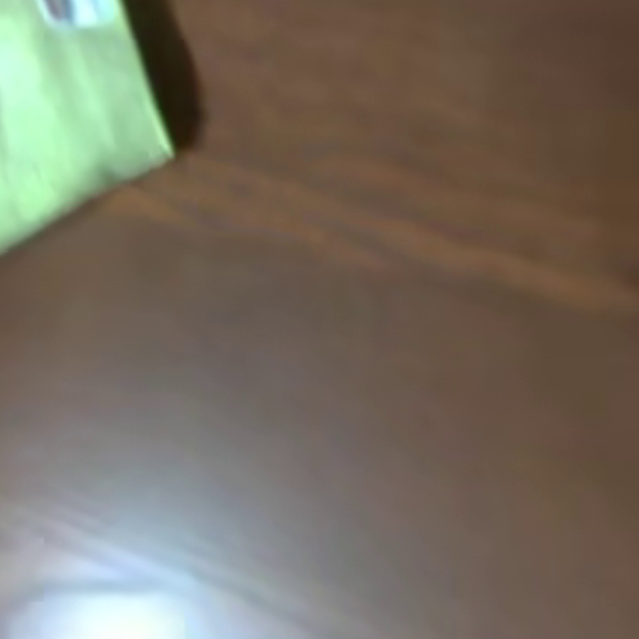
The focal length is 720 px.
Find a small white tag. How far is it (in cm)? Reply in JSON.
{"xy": [77, 3], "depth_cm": 34.1}
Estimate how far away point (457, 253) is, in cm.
34.4
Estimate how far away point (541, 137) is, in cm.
34.3
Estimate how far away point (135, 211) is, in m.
0.372
